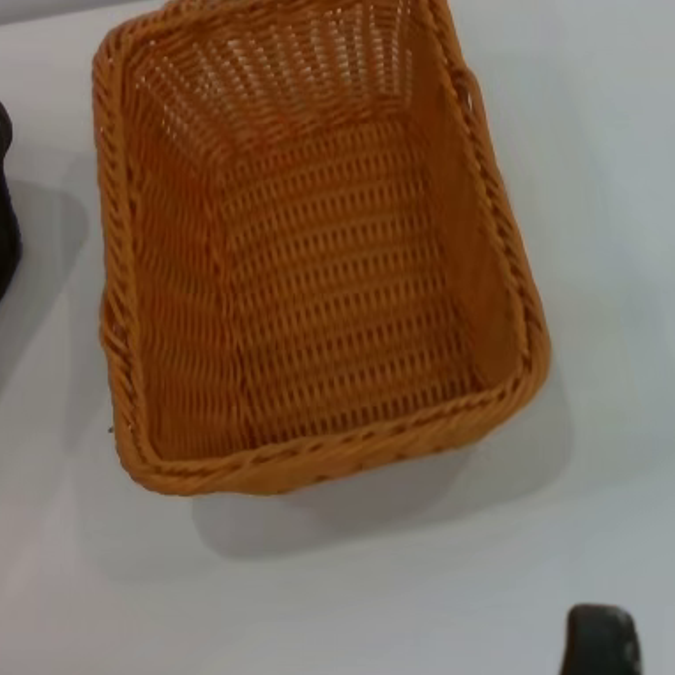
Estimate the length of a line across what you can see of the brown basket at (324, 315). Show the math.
Actual size ~ 19.6 cm
Edge pixels: (106, 275), (498, 174)
Apparent size = sqrt((498 - 106)**2 + (275 - 174)**2) = 405 px
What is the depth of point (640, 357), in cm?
56.6
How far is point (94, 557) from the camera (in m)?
0.543
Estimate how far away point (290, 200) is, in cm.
63.3
